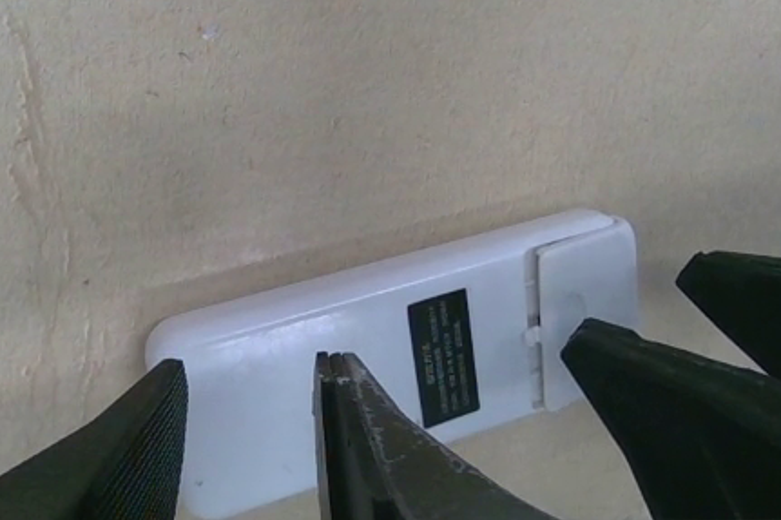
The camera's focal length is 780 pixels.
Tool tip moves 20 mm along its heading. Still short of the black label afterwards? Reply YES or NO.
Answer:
YES
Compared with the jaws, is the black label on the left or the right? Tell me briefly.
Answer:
right
